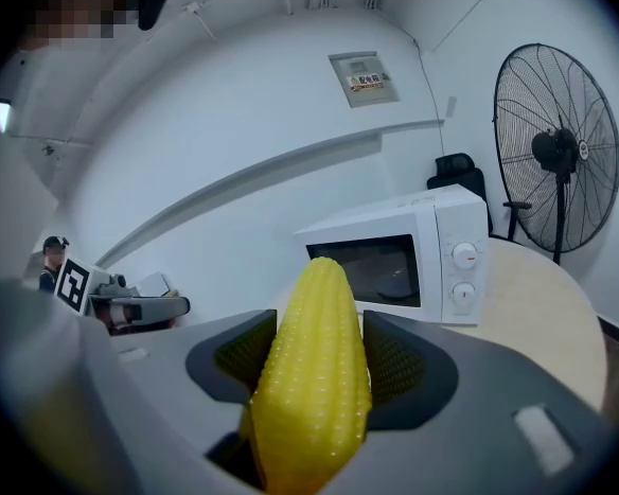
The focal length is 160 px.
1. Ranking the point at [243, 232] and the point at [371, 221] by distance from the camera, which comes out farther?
Looks like the point at [243, 232].
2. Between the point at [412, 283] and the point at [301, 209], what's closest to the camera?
The point at [412, 283], by the look of it.
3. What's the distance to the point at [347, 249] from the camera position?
0.4 meters.
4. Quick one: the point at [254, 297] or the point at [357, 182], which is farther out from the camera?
The point at [254, 297], it's more distant.
